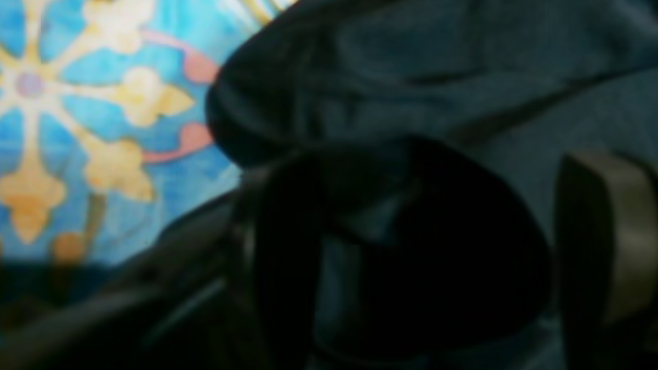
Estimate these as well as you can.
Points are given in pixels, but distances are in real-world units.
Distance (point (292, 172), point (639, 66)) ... 12.0 centimetres.
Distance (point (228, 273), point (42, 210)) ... 7.3 centimetres.
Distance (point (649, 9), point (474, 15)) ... 6.2 centimetres.
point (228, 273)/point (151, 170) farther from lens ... Point (151, 170).
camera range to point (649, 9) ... 16.3 centimetres.
